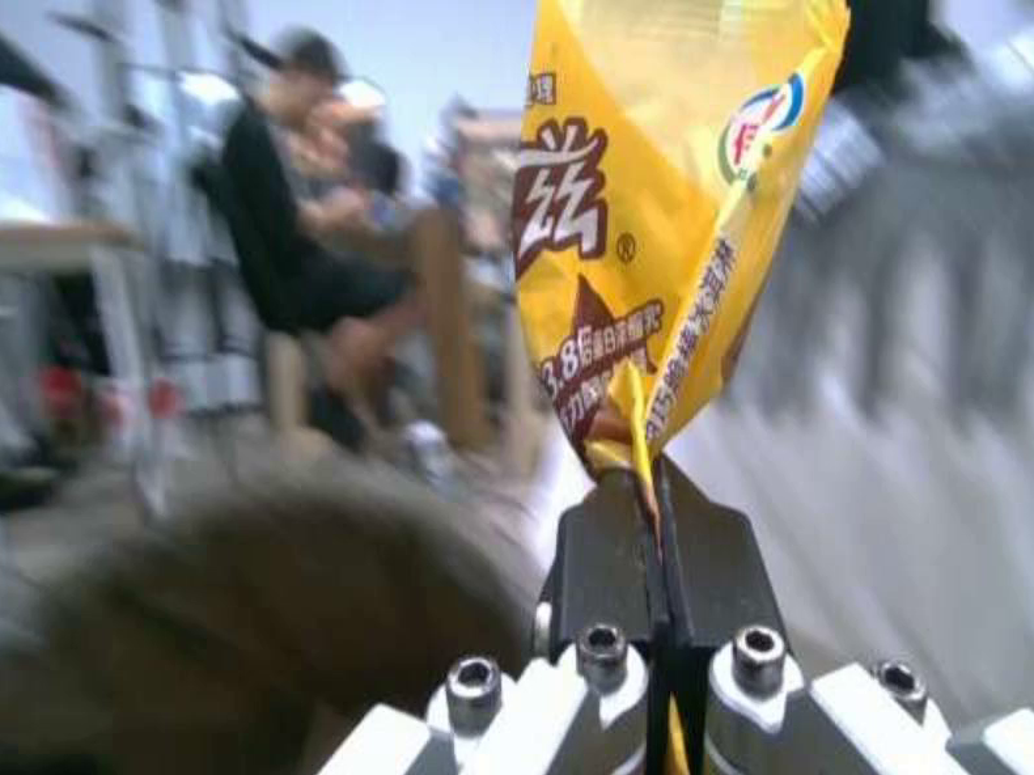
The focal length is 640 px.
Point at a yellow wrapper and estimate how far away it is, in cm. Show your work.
Pixel: (673, 113)
Edge pixels: (513, 207), (775, 244)
Apparent size = √((775 − 513)² + (244 − 207)²) = 265 px
Physical size ≈ 6.0 cm
Depth = focal length × physical size / apparent size = 640 × 6.0 / 265 = 14.5 cm
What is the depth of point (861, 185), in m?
0.313
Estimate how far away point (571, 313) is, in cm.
14.5
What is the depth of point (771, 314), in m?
0.395
